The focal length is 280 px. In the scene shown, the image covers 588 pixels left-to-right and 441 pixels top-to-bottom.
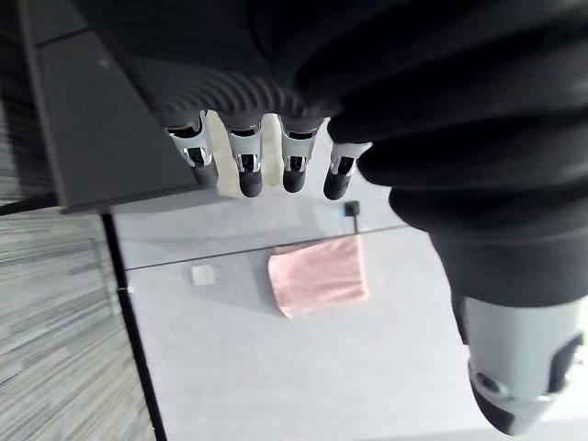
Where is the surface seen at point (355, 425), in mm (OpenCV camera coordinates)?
(197, 725, 1026)

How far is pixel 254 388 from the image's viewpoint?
40.82 inches

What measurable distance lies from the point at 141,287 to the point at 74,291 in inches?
7.58

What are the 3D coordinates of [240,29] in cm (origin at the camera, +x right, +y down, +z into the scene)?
(-1.6, -5.2, 7.2)

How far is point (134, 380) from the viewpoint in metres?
1.047

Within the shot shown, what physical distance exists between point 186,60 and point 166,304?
43.33 inches

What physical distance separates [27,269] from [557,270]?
3.569ft

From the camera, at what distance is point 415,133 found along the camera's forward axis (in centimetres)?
6.7

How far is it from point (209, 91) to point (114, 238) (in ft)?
3.673

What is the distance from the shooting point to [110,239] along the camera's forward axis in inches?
39.64

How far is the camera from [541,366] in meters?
0.091

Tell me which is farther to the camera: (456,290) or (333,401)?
(333,401)

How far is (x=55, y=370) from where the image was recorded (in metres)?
0.800

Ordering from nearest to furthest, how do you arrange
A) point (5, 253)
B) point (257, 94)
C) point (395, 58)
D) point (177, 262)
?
point (395, 58) < point (257, 94) < point (5, 253) < point (177, 262)

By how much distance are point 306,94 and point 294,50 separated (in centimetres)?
1.3

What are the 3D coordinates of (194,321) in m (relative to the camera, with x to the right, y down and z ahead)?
(-0.394, 0.338, 1.021)

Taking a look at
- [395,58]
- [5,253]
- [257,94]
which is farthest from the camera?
[5,253]

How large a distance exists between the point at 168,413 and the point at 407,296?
3.300 ft

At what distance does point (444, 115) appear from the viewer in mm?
54

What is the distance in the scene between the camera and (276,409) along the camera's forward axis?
3.416ft

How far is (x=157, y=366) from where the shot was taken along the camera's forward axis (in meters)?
1.053

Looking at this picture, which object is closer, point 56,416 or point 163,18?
point 163,18
